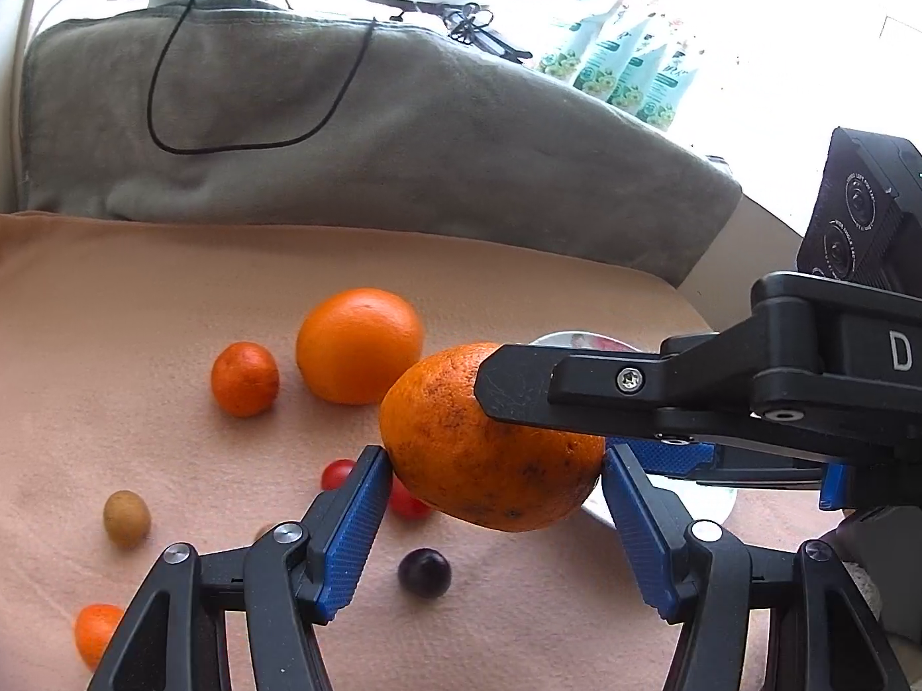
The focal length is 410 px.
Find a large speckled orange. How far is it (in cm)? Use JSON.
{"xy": [485, 472], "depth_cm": 10.1}
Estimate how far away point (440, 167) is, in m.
0.313
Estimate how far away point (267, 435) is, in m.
0.189
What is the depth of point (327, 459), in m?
0.194
